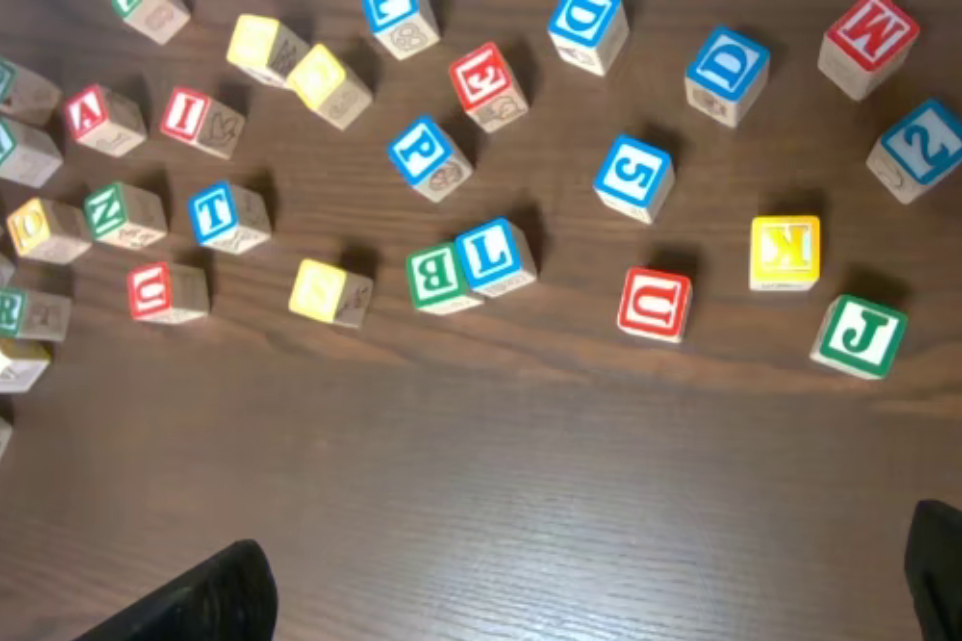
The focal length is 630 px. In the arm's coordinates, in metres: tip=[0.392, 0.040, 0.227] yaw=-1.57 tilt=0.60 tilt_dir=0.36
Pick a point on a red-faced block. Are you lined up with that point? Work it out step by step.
Red-faced block: pixel (657, 297)
Going straight down, the gripper lands at: (675, 468)
Gap right in the image ≈ -0.004 m
Gap up in the image ≈ 0.083 m
Image right, in the arm's axes = (cos(yaw), sin(yaw)) = (cos(-1.57), sin(-1.57)) = (0.001, -1.000)
Image up, in the arm's axes = (-sin(yaw), cos(yaw)) = (1.000, 0.001)
Move = gap right × image right + gap up × image up = -0.004 × (0.001, -1.000) + 0.083 × (1.000, 0.001) = (0.083, 0.004) m
New position = tip + move = (0.392, 0.040) + (0.083, 0.004) = (0.475, 0.044) m
Length of the move = √(0.083² + 0.004²) = 0.083 m
Lined up (within 0.02 m)? 0.083 ≥ 0.02, so no
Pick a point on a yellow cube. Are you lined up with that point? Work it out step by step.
Yellow cube: pixel (785, 256)
Going straight down, the gripper lands at: (675, 468)
Gap right in the image ≈ 0.055 m
Gap up in the image ≈ 0.099 m
Image right, in the arm's axes = (cos(yaw), sin(yaw)) = (cos(-1.57), sin(-1.57)) = (0.001, -1.000)
Image up, in the arm's axes = (-sin(yaw), cos(yaw)) = (1.000, 0.001)
Move = gap right × image right + gap up × image up = 0.055 × (0.001, -1.000) + 0.099 × (1.000, 0.001) = (0.099, -0.055) m
New position = tip + move = (0.392, 0.040) + (0.099, -0.055) = (0.491, -0.015) m
Length of the move = √(0.099² + (-0.055)²) = 0.113 m
Lined up (within 0.02 m)? 0.113 ≥ 0.02, so no
